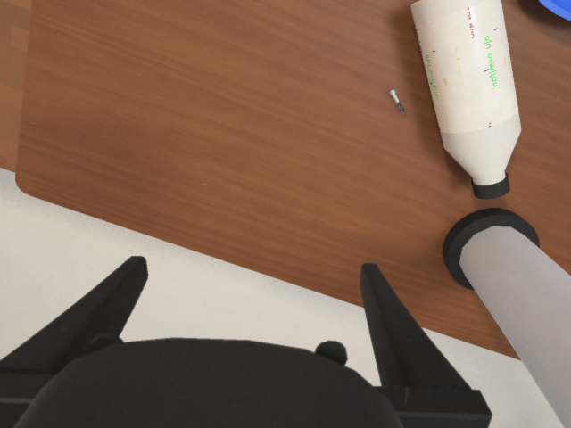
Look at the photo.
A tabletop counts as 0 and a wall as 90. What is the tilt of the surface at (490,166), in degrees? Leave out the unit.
29
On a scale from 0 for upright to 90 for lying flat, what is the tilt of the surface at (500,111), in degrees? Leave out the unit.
75
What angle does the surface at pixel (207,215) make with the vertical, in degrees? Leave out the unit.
90
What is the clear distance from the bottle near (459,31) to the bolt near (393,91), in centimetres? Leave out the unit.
2.6
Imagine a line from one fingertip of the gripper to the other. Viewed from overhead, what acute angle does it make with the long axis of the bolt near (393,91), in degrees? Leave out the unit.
55
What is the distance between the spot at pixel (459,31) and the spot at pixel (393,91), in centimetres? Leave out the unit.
7.7
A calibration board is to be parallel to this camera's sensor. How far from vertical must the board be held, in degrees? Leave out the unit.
66
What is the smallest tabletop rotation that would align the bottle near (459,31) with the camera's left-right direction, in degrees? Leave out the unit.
69
